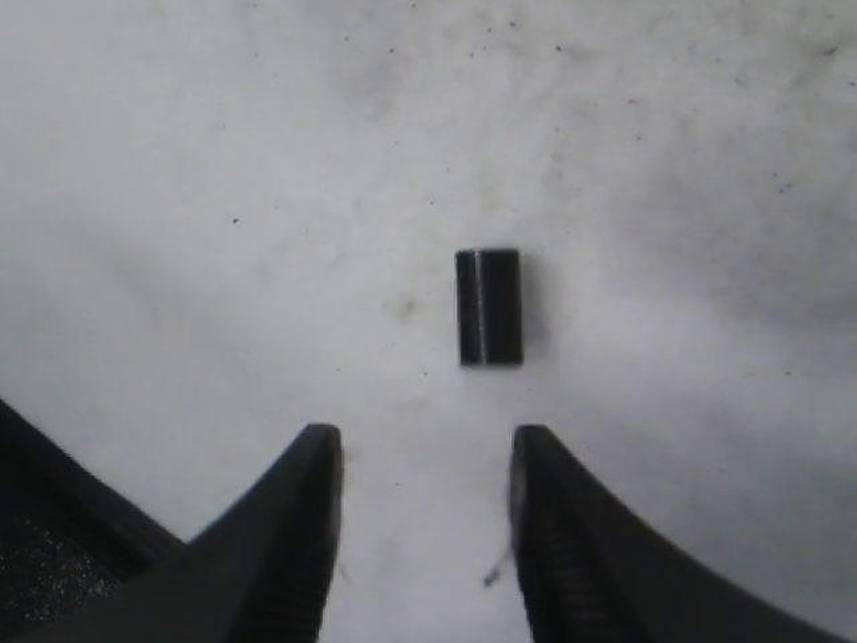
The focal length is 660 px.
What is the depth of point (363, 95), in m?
0.201
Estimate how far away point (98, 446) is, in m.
0.244
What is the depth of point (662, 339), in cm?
18.6
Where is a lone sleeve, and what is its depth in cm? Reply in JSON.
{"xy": [486, 306], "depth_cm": 18.2}
